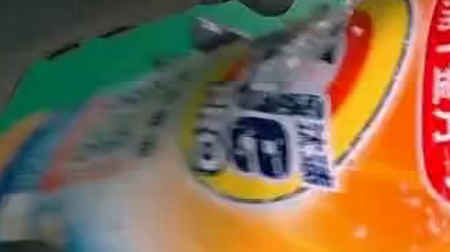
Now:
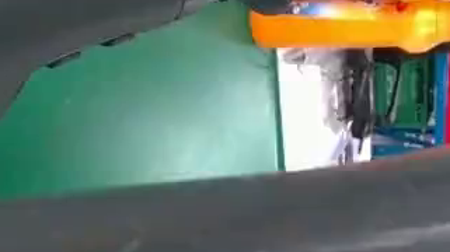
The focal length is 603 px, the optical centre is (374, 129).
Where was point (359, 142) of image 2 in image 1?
out of view
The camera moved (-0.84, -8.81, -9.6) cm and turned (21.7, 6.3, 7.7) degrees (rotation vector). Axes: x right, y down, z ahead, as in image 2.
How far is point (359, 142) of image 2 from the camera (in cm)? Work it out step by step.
Match in image 1: out of view, so can't triangulate
Depth by eye ≈ 140.3 cm
